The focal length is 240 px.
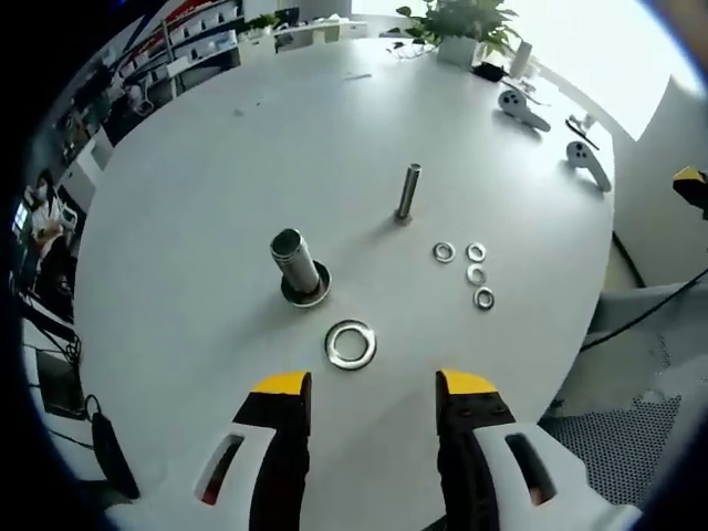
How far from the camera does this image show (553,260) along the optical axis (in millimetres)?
198

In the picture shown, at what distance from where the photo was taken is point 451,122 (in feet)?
0.980

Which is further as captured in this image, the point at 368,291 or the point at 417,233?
the point at 417,233

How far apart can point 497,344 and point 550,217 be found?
189mm

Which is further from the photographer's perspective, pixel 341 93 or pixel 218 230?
pixel 341 93

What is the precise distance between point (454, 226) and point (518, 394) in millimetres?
160

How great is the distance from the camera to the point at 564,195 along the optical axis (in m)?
0.253

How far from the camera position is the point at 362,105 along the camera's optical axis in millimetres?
304

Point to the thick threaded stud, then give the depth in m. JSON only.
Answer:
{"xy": [297, 263], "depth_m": 0.123}

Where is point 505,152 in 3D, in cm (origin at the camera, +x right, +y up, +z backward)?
(20.0, 17.6, -27.6)

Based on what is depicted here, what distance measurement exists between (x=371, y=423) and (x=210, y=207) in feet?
0.836

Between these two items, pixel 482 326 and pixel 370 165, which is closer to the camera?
pixel 482 326

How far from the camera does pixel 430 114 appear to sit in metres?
0.304

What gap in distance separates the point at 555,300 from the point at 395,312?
165mm

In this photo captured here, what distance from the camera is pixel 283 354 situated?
0.151 meters

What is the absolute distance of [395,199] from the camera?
21.5cm

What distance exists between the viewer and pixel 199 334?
151 millimetres

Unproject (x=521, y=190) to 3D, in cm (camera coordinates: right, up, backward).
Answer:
(19.0, 10.0, -24.0)
